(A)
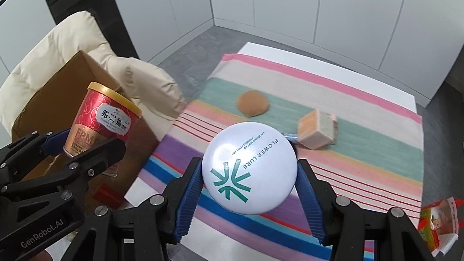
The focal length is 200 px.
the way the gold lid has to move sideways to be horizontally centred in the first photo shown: right.
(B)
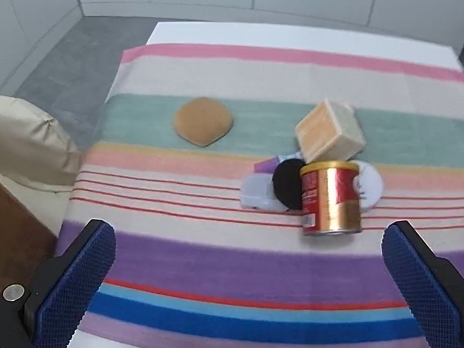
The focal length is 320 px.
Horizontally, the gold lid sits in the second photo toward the right.
